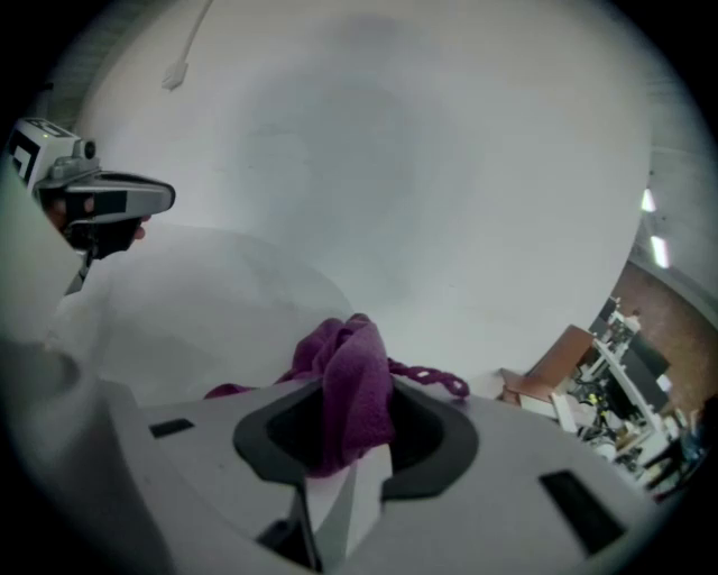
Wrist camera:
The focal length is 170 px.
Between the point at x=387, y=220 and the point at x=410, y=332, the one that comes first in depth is the point at x=387, y=220.
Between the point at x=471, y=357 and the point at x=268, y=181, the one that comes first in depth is the point at x=268, y=181.
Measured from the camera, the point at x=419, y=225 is 36.6 centimetres away.
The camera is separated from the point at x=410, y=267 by 41.8 centimetres.
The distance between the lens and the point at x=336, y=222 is 38.2 centimetres.
